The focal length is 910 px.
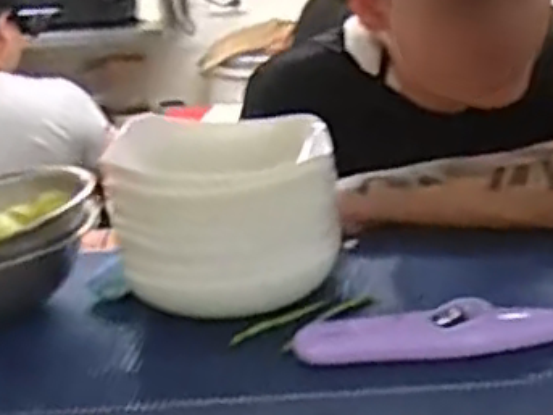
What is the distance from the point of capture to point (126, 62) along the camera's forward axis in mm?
2520

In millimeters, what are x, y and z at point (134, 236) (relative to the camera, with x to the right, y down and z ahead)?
(-88, 18, 582)

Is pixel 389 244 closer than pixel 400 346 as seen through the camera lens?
No

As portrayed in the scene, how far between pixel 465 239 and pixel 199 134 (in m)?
0.235

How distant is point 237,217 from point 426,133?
1.380ft

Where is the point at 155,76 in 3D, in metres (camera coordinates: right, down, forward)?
(-0.333, -0.363, 2.590)

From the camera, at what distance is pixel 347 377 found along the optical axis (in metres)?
0.564

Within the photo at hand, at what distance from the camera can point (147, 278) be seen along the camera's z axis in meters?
0.589

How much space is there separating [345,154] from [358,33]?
0.427 feet

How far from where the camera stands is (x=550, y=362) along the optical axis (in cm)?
54.6

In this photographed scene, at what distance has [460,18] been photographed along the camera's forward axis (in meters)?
0.772

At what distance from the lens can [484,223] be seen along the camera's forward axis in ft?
2.353

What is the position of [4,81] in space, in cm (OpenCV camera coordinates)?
(-47.7, -22.1, 166.4)

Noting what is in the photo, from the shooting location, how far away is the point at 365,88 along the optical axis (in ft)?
3.090

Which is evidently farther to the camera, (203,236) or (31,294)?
(31,294)

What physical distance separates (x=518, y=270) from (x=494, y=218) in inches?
2.05

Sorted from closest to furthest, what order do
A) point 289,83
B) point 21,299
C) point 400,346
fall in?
1. point 400,346
2. point 21,299
3. point 289,83

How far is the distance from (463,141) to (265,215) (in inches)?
16.31

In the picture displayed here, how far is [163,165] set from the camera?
0.642 metres

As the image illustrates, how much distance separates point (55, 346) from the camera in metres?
0.623

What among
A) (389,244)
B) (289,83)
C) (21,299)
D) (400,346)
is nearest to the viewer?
(400,346)

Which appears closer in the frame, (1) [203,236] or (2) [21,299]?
(1) [203,236]

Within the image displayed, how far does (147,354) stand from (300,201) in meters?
0.143
